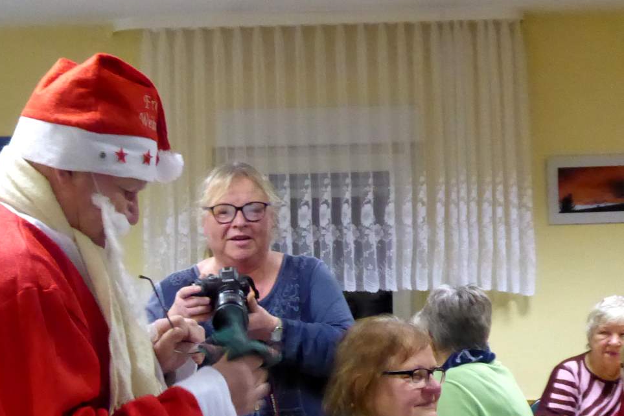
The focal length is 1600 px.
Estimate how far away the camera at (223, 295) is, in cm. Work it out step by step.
Edge pixels: (221, 269), (221, 328)
Actual size ≈ 12.7 cm
Size in pixels = 328 - 269 = 59 px
Distance = focal length * actual size / size in pixels = 1600 * 12.7 / 59 = 344.4 cm
